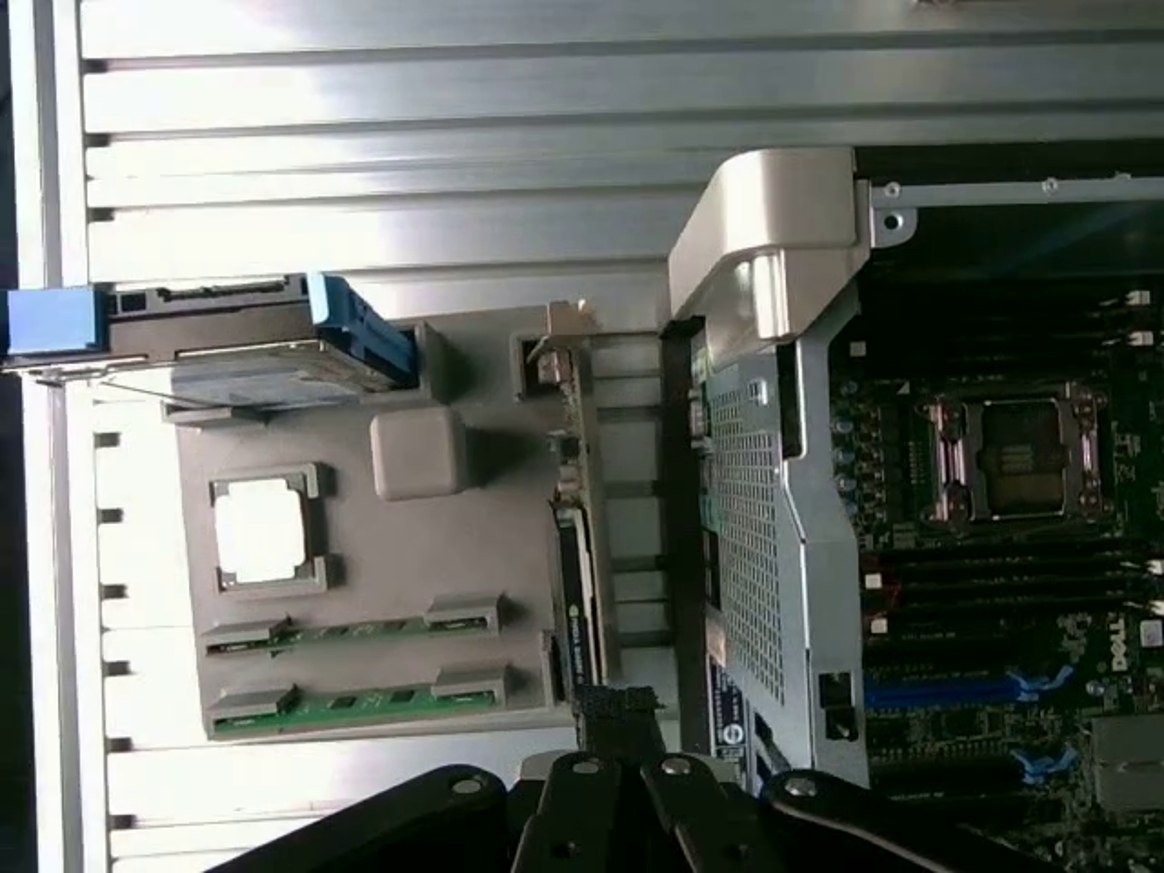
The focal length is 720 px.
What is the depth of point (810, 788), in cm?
10.0
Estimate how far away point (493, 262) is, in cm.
38.4
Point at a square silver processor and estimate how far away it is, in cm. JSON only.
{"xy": [273, 555], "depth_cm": 35.1}
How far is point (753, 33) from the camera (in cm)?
39.0
